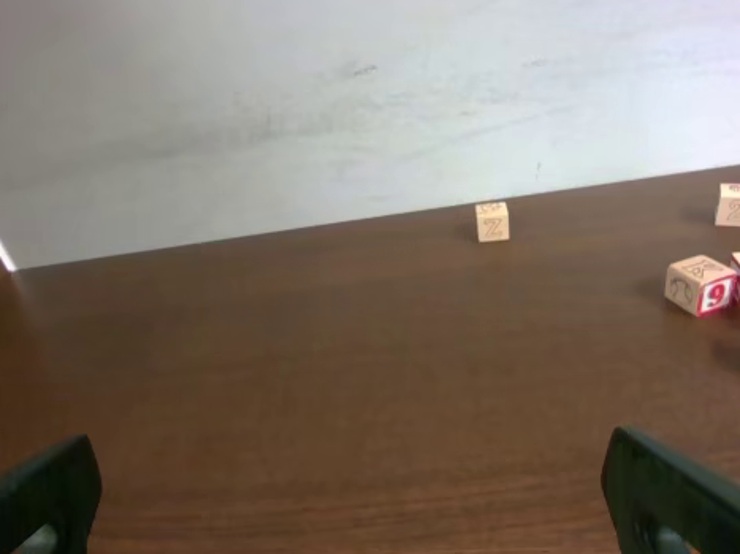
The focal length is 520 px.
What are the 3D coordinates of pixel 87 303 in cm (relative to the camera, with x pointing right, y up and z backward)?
(-31.7, -3.0, -56.5)

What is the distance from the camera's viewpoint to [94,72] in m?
0.57

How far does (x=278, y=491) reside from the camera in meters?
0.30

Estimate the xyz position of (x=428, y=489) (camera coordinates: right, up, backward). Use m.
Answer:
(0.032, -0.118, -0.284)

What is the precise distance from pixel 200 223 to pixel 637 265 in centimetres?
49.8

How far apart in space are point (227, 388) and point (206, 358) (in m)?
0.05

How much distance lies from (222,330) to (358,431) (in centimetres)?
19.1

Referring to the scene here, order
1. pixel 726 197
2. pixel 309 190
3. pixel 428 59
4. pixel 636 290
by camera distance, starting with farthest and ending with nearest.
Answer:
1. pixel 309 190
2. pixel 428 59
3. pixel 726 197
4. pixel 636 290

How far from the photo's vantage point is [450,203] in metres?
0.63

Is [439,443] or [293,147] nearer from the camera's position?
[439,443]

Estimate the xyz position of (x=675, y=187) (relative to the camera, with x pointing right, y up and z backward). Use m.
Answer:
(0.318, 0.093, -0.541)

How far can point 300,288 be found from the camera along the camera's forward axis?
1.653 feet

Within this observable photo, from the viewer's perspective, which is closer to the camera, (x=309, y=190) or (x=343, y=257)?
(x=343, y=257)

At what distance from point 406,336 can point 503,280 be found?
10.6cm

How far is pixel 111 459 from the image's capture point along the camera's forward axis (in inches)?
13.66

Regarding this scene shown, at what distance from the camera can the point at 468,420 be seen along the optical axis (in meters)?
0.32

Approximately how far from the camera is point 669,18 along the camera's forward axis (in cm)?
51.5

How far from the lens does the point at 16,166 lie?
62.8 cm

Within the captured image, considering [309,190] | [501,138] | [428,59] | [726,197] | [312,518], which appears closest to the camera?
[312,518]

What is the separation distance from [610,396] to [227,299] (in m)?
0.35

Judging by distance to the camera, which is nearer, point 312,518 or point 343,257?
point 312,518

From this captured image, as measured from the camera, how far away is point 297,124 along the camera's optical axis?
1.925ft

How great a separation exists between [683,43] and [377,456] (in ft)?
1.69
